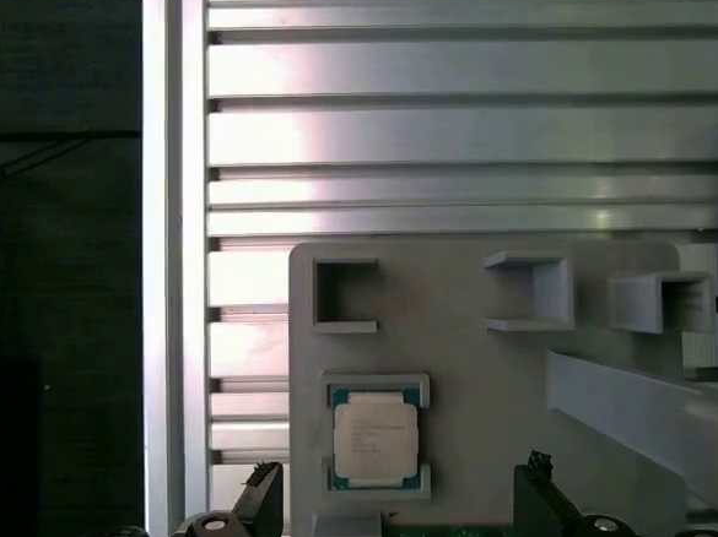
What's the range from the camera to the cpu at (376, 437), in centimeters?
25
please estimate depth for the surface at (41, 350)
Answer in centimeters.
112
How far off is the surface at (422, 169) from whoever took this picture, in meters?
0.28
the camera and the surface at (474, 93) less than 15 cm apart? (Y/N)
N
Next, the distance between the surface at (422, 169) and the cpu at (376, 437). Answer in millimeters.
149
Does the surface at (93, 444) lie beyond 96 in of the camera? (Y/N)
N
